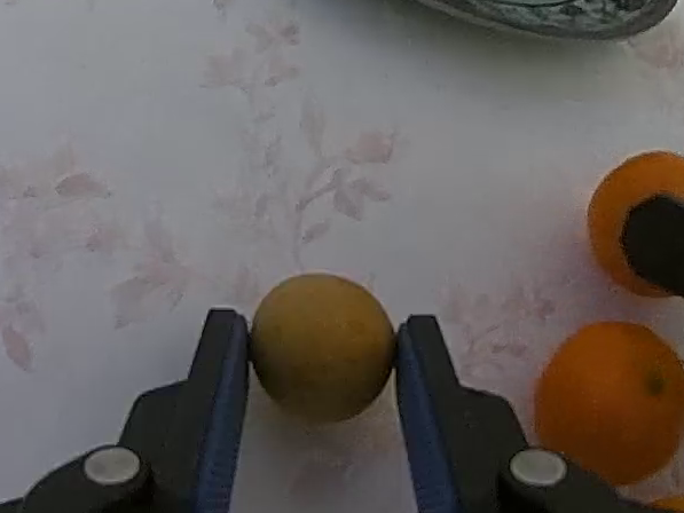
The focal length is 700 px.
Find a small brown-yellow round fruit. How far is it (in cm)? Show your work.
Location: (324, 345)
Edges: (323, 273), (323, 424)
Size in pixels = 424 - 273 = 151 px
True size ≈ 2.6 cm
Depth = focal length × true size / size in pixels = 700 × 2.6 / 151 = 12.1 cm
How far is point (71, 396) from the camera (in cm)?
12.2
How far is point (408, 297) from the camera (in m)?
0.152
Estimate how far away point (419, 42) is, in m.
0.196
